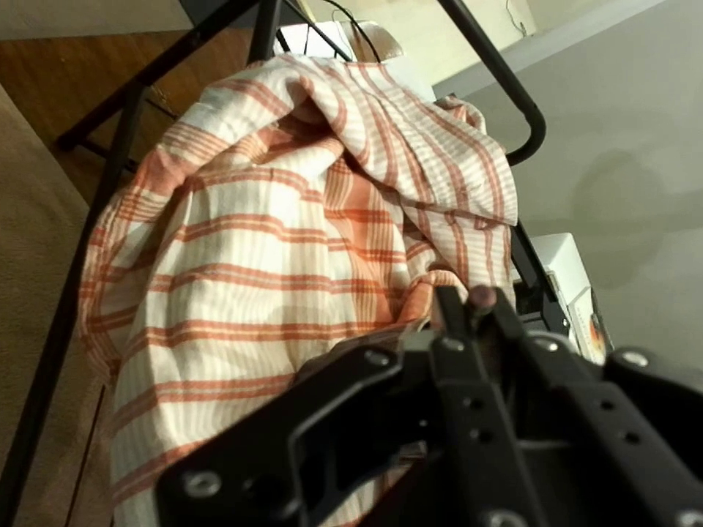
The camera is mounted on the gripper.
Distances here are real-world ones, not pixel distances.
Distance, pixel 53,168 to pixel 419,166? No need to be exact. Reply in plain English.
Roughly 39 cm.

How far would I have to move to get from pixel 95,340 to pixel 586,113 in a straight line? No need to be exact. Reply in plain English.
I get 181 cm.

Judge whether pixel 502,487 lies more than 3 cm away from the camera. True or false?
true

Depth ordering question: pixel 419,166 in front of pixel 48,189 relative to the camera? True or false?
true

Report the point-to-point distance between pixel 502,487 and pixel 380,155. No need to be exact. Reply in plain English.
The distance is about 31 cm.

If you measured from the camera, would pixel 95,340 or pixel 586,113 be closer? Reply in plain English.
The nearer one is pixel 95,340.

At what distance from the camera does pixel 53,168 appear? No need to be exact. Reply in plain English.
55 cm or so.

